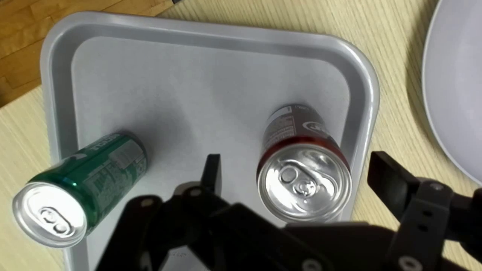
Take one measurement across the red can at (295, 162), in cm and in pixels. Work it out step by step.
Actual size ≈ 5.0 cm
Edges: (259, 162), (347, 162)
Size in the image = 347 - 259 = 88 px
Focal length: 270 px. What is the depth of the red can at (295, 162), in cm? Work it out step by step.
Depth = focal length · actual size / size in the image = 270 · 5.0 / 88 = 15.3 cm
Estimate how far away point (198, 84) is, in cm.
25.0
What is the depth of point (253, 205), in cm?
27.9
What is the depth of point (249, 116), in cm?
25.2
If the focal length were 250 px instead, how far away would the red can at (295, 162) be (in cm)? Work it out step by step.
Depth = focal length · actual size / size in the image = 250 · 5.0 / 88 = 14.2 cm
